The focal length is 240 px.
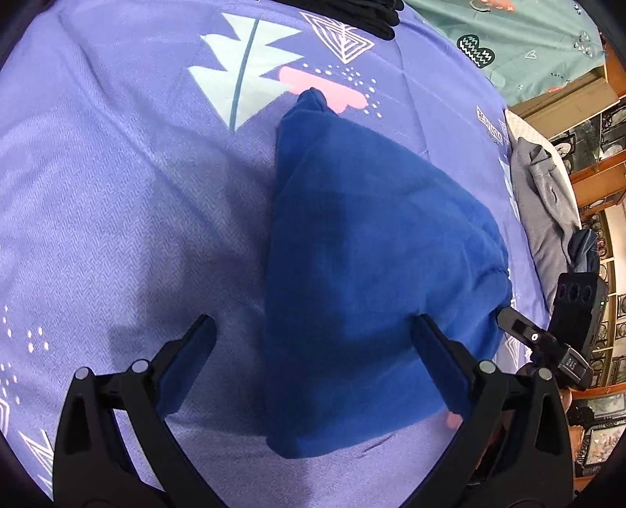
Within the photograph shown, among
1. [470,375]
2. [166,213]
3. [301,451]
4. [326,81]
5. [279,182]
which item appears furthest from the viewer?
[326,81]

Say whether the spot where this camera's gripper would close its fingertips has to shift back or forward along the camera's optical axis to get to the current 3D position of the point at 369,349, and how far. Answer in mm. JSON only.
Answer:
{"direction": "back", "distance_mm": 30}

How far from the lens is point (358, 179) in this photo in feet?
0.370

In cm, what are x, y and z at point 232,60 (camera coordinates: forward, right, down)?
(14.3, -6.5, -15.3)

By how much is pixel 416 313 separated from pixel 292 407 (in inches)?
2.93

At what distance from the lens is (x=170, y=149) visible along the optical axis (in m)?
0.115

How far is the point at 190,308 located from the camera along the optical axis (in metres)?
0.109

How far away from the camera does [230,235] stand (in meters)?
0.125

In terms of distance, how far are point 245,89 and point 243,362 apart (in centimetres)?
18.1

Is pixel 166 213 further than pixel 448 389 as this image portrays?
Yes

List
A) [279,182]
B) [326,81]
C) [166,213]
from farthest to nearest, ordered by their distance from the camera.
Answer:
[326,81]
[279,182]
[166,213]

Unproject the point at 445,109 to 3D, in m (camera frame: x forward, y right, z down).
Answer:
(0.287, 0.207, -0.219)

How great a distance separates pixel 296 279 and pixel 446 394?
79 millimetres

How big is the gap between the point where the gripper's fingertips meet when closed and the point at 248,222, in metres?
0.061

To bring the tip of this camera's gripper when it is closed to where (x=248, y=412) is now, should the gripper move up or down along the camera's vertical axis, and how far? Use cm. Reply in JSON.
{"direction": "down", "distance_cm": 5.6}

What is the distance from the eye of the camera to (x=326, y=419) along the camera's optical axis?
8.7cm

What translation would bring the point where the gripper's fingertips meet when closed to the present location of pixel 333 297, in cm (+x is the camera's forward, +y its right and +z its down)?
(-3.0, 0.9, -1.4)

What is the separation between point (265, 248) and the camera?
5.25 inches

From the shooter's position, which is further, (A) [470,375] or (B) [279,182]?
(B) [279,182]

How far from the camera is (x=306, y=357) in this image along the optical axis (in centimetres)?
9.6

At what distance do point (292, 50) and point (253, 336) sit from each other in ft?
0.796

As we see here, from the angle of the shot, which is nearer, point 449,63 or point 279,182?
point 279,182

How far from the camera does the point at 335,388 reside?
0.303ft

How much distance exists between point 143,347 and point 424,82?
1.416 ft

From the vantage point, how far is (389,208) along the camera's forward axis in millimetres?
113

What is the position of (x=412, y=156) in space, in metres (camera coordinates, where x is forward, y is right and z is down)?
(0.131, 0.061, -0.057)

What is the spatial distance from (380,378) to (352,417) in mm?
23
